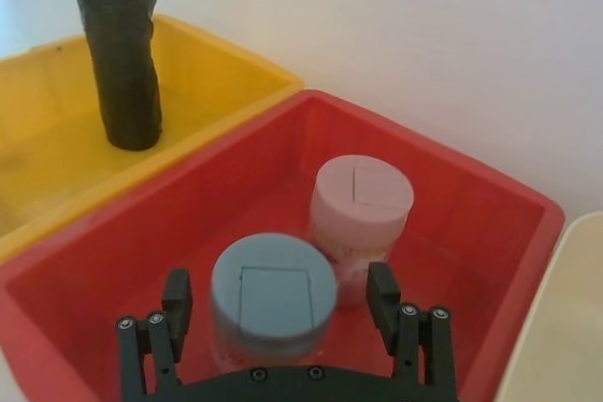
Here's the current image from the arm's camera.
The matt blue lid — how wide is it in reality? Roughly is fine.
5 cm.
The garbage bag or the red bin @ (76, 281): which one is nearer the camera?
The red bin.
